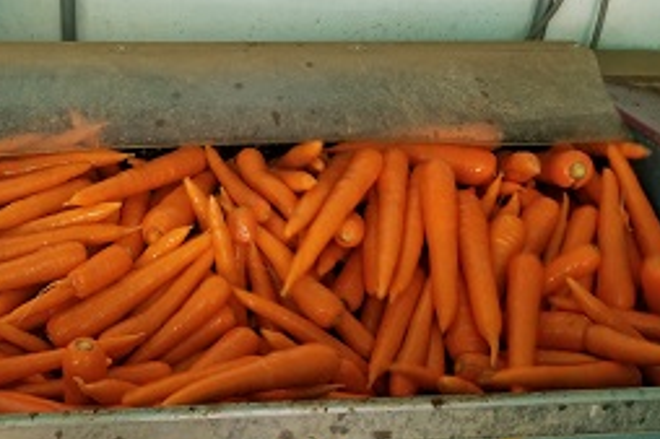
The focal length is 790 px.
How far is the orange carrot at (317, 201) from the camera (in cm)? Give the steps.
Edges: (343, 153), (286, 241)
True size ≈ 12.3 cm
Size in pixels = sqrt((343 - 286)^2 + (241 - 153)^2) = 105 px
Depth = focal length * true size / size in pixels = 790 * 12.3 / 105 = 92.5 cm
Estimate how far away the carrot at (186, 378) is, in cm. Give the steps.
Edges: (121, 405), (257, 355)
True size ≈ 14.5 cm
Size in pixels = sqrt((257 - 121)^2 + (405 - 355)^2) = 145 px
Depth = focal length * true size / size in pixels = 790 * 14.5 / 145 = 79.0 cm
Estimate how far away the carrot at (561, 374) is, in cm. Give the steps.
Edges: (482, 379), (640, 372)
True size ≈ 17.1 cm
Size in pixels = sqrt((640 - 482)^2 + (379 - 372)^2) = 158 px
Depth = focal length * true size / size in pixels = 790 * 17.1 / 158 = 85.5 cm
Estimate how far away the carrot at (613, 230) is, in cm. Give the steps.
Edges: (611, 171), (611, 308)
True size ≈ 16.6 cm
Size in pixels = 308 - 171 = 137 px
Depth = focal length * true size / size in pixels = 790 * 16.6 / 137 = 95.7 cm
